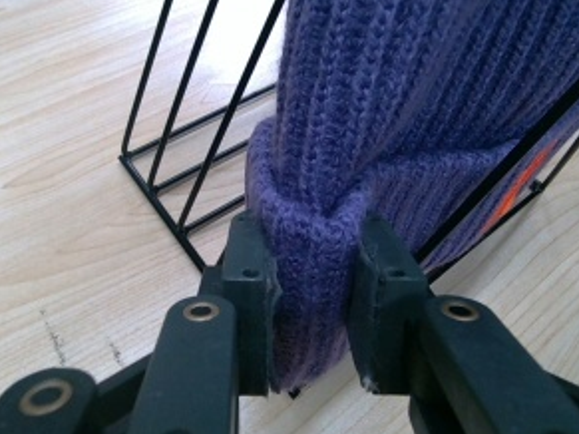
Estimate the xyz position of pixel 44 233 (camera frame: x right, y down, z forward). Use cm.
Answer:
(-12.5, 0.9, 21.1)

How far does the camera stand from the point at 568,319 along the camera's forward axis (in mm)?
218

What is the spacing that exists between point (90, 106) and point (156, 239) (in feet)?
0.357

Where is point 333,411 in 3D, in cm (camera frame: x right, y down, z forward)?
(1.8, 8.2, 18.2)

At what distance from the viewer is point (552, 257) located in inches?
9.35

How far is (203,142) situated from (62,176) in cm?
8.2

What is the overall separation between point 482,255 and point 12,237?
243 millimetres

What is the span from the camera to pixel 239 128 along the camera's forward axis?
0.865ft

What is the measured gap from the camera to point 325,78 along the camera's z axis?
0.241ft

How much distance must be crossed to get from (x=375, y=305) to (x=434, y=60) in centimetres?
4.4

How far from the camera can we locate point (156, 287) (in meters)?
0.203

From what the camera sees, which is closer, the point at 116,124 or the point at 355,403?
the point at 355,403

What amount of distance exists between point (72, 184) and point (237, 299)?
19.2 cm

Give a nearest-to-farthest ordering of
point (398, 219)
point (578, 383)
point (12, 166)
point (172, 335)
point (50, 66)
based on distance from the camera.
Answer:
point (172, 335), point (398, 219), point (578, 383), point (12, 166), point (50, 66)

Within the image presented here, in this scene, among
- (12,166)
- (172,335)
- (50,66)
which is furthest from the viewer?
(50,66)

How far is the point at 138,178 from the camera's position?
23.0cm

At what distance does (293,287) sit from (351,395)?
11.9cm

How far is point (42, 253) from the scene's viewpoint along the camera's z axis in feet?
0.672

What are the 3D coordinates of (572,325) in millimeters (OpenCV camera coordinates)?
(136, 53, 217)

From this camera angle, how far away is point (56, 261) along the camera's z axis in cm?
20.3

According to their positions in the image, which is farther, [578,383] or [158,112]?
[158,112]

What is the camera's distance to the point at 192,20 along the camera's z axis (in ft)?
1.051

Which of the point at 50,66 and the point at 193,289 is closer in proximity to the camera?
the point at 193,289
